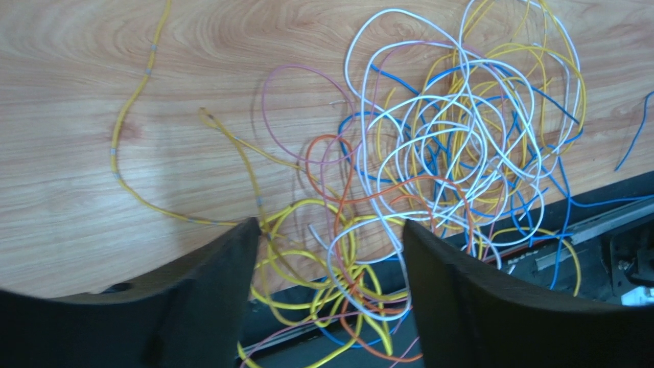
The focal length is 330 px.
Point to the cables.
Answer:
(453, 145)

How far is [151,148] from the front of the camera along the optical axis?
188mm

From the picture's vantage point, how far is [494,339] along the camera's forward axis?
6.4 cm

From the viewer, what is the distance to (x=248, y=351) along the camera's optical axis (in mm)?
216

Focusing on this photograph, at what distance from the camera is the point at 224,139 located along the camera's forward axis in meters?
0.20

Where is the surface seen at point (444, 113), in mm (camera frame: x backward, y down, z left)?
(-258, -58, -88)

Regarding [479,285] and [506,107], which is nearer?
[479,285]

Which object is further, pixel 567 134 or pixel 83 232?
pixel 567 134

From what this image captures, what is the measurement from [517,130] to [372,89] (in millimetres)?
152

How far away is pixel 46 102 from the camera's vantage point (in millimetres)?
169

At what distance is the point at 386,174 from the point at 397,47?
95 mm

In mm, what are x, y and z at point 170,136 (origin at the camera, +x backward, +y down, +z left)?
(-191, -29, 93)

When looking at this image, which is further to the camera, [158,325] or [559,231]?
[559,231]

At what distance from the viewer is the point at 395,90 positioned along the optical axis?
9.73 inches

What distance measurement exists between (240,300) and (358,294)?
0.428ft

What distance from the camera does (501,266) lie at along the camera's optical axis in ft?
0.97

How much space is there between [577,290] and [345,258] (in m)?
0.27

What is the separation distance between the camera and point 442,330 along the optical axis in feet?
0.31
